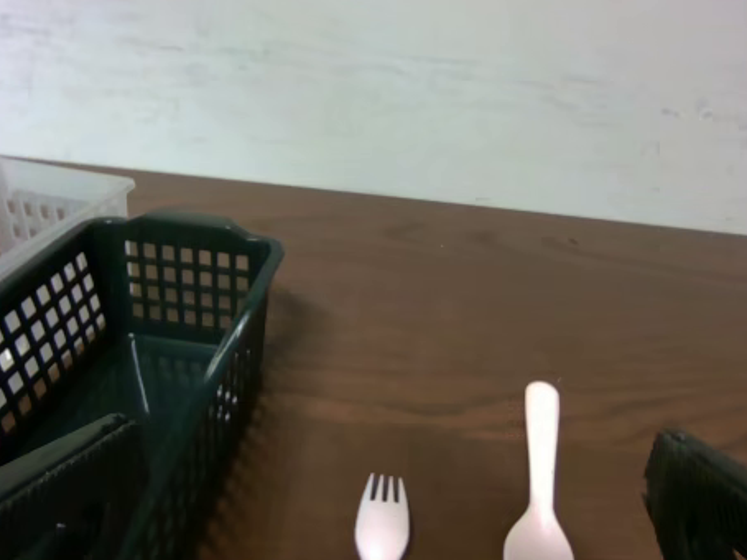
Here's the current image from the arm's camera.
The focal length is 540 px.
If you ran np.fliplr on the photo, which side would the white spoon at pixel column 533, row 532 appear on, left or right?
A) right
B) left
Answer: B
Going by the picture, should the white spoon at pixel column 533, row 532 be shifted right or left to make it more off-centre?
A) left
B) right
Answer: B
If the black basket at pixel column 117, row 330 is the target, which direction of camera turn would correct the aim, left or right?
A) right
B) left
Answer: B
